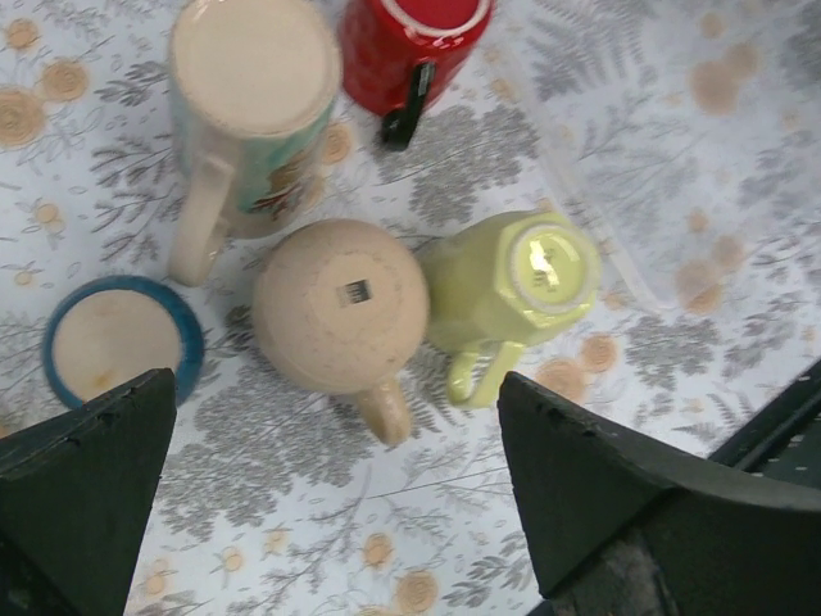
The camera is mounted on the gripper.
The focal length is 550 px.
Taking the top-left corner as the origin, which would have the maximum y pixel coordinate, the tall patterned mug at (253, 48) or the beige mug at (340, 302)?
the beige mug

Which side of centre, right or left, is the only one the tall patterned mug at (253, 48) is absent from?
right

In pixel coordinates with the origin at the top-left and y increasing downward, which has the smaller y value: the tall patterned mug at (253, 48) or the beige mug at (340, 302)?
the tall patterned mug

